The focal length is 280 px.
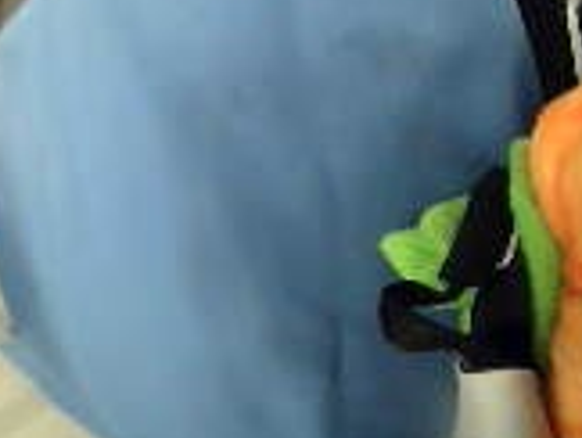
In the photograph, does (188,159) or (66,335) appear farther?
(66,335)

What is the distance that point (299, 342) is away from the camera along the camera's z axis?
0.140m

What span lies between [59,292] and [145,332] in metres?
0.091

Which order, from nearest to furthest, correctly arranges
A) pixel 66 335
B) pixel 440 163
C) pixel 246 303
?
pixel 440 163
pixel 246 303
pixel 66 335

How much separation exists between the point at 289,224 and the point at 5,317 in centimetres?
36.0

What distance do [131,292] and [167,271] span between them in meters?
0.038

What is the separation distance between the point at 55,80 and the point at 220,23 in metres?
0.126

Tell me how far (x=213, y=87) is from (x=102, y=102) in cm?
7.2

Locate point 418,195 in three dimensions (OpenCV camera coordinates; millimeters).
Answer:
(48, -6, 106)

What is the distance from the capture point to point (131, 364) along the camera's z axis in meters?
0.183

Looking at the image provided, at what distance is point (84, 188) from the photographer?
0.461 ft

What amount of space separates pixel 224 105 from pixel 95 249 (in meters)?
0.128

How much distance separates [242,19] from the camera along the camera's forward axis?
0.094 metres

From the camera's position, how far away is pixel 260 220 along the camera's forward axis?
0.407 feet

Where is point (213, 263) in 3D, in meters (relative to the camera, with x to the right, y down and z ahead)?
(-0.036, 0.023, 0.136)

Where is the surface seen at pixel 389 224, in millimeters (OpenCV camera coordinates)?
(38, 3, 112)

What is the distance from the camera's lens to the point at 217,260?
0.135m

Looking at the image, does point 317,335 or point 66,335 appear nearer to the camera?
point 317,335

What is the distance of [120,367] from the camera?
0.619 feet

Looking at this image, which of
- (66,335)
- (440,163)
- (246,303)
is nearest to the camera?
(440,163)

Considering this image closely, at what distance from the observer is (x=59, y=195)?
148 millimetres

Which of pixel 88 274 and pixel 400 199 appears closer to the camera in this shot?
pixel 400 199

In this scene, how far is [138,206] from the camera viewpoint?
13.5cm
